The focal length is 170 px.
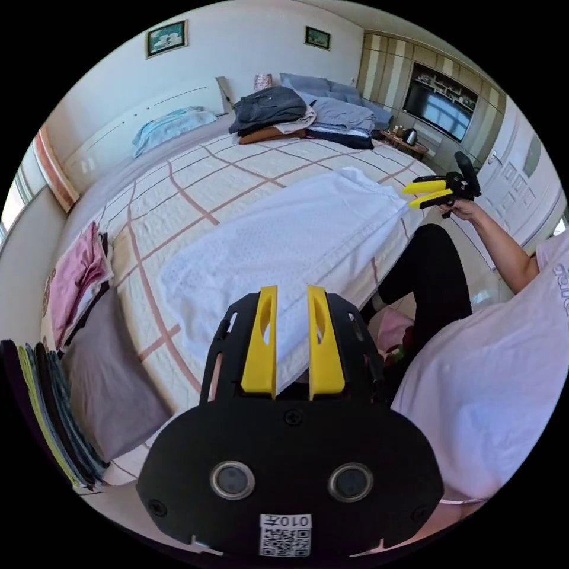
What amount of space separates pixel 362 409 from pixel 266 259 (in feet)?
0.881

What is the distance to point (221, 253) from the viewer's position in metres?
0.283

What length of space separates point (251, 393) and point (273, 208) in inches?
13.75

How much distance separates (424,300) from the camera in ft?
1.472

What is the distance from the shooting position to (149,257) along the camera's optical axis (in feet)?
1.086

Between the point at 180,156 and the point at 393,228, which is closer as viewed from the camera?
the point at 393,228

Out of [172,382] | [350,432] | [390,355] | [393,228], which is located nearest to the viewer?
[350,432]

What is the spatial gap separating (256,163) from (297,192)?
30.5 centimetres

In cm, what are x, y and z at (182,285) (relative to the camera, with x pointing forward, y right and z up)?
(26.2, -18.3, 0.8)

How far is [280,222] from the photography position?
0.314 m

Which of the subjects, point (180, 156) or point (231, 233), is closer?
point (231, 233)

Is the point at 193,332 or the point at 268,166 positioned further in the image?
the point at 268,166

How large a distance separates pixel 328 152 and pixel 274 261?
640mm

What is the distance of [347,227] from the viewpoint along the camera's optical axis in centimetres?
33.1

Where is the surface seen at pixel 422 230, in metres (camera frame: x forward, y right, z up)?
(0.494, 0.534, 0.235)

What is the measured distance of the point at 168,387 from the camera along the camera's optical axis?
0.725 ft

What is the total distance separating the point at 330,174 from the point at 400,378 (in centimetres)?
58.1

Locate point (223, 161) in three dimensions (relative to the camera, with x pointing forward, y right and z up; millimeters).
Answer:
(529, -252, 523)

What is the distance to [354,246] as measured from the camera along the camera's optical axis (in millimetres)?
317

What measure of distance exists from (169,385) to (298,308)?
0.881ft

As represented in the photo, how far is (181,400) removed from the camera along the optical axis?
217 millimetres

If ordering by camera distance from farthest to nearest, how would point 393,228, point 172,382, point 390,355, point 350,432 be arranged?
1. point 390,355
2. point 393,228
3. point 172,382
4. point 350,432

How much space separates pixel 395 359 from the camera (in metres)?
0.457
